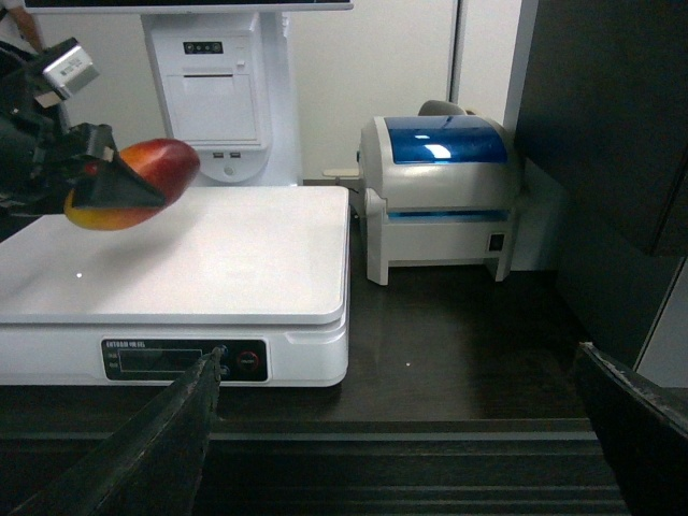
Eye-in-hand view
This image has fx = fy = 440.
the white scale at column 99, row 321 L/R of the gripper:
Left.
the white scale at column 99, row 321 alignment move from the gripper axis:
Left: 20.8 cm / down: 13.5 cm.
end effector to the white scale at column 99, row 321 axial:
18.9 cm.
